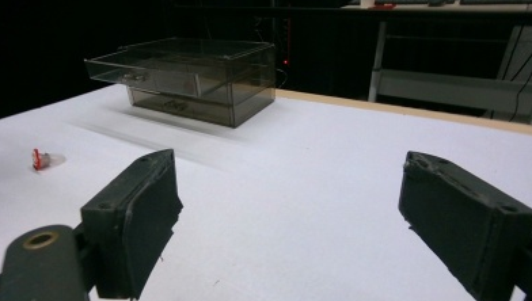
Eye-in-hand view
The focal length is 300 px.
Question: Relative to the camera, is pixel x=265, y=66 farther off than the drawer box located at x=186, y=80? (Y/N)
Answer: Y

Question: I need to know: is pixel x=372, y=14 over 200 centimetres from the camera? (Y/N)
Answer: N

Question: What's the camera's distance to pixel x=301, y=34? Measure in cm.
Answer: roughly 178.4 centimetres

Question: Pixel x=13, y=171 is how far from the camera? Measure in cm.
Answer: roughly 35.2 centimetres

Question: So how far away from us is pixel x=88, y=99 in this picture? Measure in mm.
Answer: roughly 575 millimetres

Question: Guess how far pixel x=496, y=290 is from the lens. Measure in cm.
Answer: roughly 6.9 centimetres

